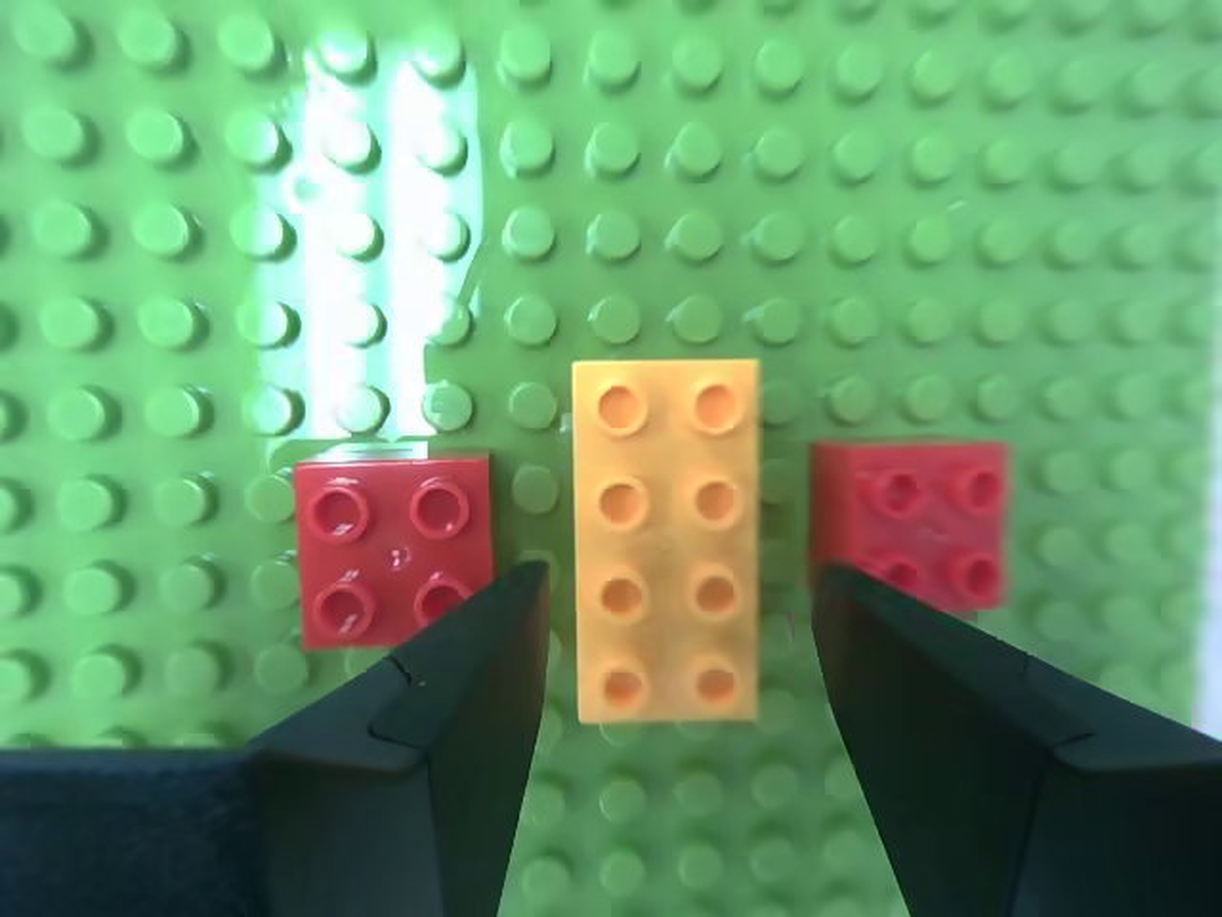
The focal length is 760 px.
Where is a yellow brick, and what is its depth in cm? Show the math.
Location: (667, 539)
Endpoints: (665, 360), (665, 721)
Span in the image = 721 - 360 = 361 px
True span: about 6.2 cm
Distance = focal length * true span / span in the image = 760 * 6.2 / 361 = 13.1 cm
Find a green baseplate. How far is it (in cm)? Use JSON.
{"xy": [957, 191], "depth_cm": 15.0}
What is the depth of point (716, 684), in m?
0.132
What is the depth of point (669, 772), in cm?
15.7
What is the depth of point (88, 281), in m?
0.131
